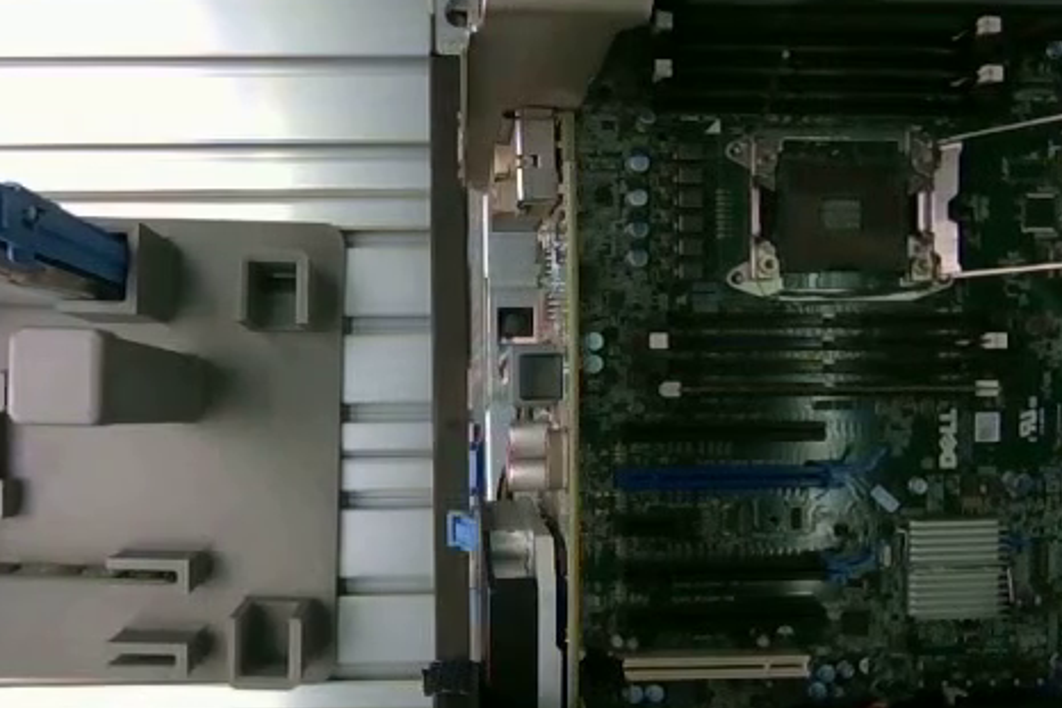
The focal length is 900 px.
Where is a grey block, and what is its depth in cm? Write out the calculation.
Pixel: (71, 376)
Edge pixels: (108, 333), (108, 422)
Size in pixels = 422 − 333 = 89 px
Real size ≈ 2.7 cm
Depth = focal length × real size / size in pixels = 900 × 2.7 / 89 = 27.3 cm
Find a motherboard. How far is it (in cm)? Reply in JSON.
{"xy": [860, 331], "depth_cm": 39.6}
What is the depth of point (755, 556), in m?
0.397
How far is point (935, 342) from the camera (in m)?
0.396
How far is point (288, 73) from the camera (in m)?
0.406
